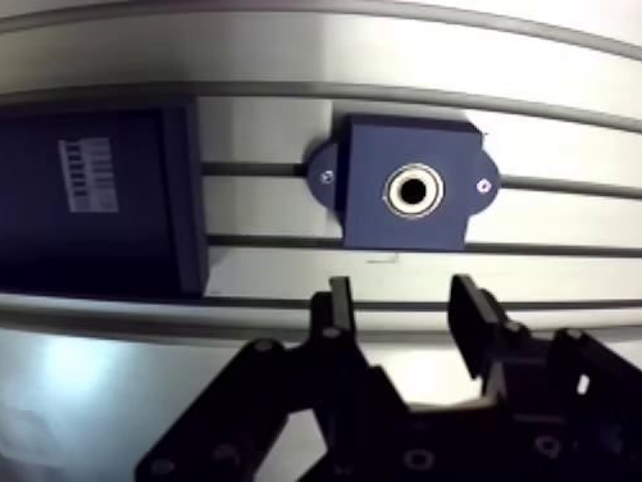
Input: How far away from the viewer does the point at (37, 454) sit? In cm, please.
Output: The point at (37, 454) sits about 42.4 centimeters away.
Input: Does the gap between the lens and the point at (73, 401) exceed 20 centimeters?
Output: Yes
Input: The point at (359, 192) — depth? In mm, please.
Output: Looks like 275 millimeters.
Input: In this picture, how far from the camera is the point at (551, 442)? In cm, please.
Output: Around 8.0 centimeters.
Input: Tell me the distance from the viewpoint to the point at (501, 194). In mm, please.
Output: Somewhere near 304 millimeters.
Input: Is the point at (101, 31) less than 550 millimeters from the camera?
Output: Yes
